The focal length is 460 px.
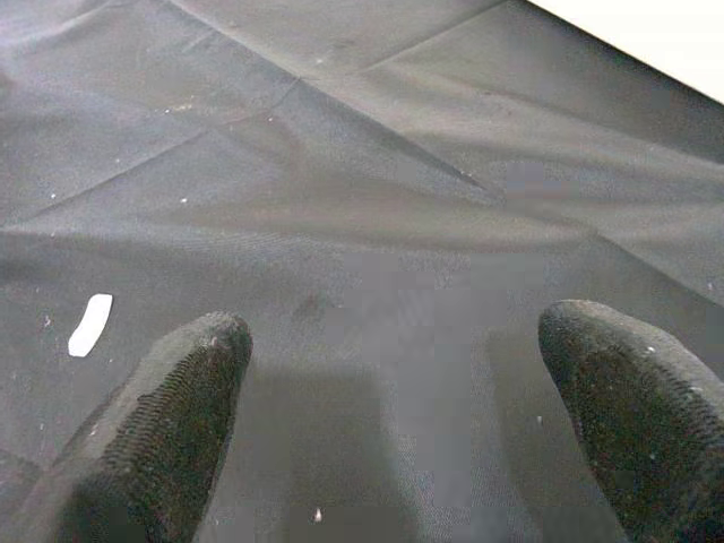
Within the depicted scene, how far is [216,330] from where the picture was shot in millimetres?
87

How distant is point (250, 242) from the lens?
0.164m

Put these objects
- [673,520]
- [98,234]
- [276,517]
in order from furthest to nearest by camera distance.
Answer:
[98,234] > [276,517] > [673,520]

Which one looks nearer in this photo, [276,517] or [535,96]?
[276,517]

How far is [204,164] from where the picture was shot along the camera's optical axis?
0.640ft

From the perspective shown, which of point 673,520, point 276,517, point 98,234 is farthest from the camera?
point 98,234

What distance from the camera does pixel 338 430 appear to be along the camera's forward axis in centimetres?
12.8

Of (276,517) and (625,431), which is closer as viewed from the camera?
(625,431)

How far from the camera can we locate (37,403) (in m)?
0.138

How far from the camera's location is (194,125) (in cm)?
21.5

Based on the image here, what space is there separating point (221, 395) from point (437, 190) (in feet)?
0.404

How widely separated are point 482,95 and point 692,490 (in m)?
0.189

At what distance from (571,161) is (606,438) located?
12.8 cm

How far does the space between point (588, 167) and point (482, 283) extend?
6.9cm

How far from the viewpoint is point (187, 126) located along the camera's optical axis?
0.707 feet

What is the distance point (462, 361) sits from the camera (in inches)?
5.35

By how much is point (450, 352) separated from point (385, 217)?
0.057 metres

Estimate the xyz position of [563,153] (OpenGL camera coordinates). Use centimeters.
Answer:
(7.8, 4.6, -18.0)

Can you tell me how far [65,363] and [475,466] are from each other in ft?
0.423

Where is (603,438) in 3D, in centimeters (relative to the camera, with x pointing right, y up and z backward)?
(4.2, -2.9, -8.0)

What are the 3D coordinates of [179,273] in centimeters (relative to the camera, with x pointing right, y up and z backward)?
(-6.5, -0.1, -16.1)

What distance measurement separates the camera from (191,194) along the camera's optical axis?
18.5cm

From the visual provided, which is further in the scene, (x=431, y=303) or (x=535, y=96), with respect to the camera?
(x=535, y=96)
